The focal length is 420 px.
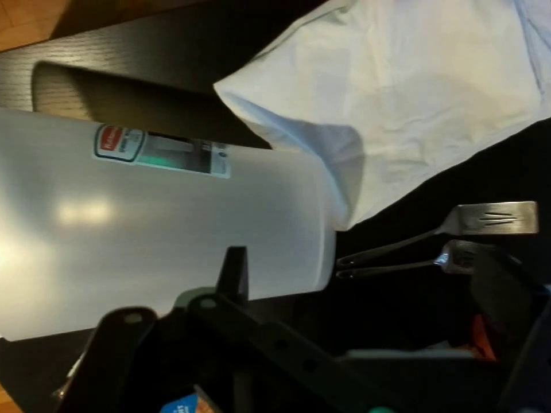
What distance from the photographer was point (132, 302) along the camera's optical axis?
1.293ft

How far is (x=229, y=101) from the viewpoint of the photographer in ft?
1.548

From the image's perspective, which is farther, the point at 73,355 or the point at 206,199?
the point at 73,355

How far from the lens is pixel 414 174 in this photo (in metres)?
0.538

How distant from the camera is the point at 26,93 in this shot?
1.532 feet

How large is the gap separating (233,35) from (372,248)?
0.349 metres

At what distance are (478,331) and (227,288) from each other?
0.712 meters

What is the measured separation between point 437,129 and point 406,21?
5.43 inches

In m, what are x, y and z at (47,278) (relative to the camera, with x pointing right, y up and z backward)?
(-0.192, -0.061, -0.358)

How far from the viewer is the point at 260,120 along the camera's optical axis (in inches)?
18.91

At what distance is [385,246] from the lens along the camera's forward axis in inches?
24.26

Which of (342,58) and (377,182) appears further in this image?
(377,182)

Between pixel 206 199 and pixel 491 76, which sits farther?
pixel 491 76

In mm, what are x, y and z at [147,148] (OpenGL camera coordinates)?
(-119, 54, -394)

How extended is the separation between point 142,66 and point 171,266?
230mm

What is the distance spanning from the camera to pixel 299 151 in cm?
49.4

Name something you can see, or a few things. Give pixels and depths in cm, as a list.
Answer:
- container (143, 230): 37.1 cm

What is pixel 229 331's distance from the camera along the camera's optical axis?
0.329 feet
